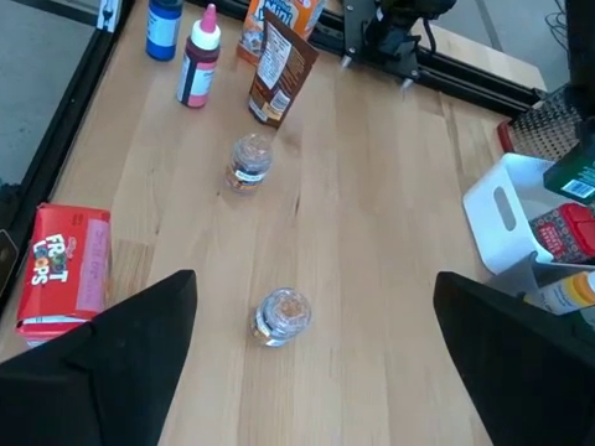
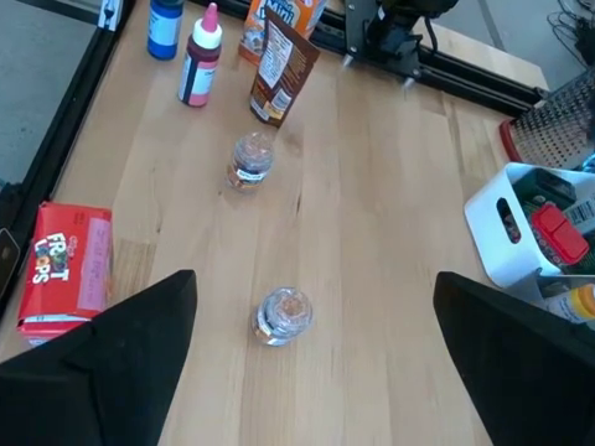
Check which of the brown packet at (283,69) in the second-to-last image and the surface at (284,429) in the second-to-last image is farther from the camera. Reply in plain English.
The brown packet at (283,69) in the second-to-last image is the farther one.
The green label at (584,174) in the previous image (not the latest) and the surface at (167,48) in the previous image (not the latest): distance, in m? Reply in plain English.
Somewhere around 0.47 metres.
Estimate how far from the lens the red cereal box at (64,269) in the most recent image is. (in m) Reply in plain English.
About 0.21 metres.
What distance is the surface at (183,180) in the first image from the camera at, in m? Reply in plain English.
It's 0.41 metres away.
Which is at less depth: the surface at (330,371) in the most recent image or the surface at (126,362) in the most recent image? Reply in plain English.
The surface at (126,362) in the most recent image is in front.
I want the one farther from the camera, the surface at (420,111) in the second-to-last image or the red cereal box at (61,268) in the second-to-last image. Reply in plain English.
The farther one is the surface at (420,111) in the second-to-last image.
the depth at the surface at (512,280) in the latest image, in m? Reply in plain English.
Close to 0.48 metres.
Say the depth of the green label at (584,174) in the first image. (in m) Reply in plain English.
Looks like 0.42 metres.
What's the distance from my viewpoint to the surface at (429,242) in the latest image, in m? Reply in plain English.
0.50 metres or so.
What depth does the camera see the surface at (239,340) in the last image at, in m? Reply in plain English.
Approximately 0.35 metres.
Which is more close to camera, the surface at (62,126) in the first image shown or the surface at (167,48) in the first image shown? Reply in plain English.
the surface at (62,126) in the first image shown
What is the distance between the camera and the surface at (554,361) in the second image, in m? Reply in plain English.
Looks like 0.07 metres.
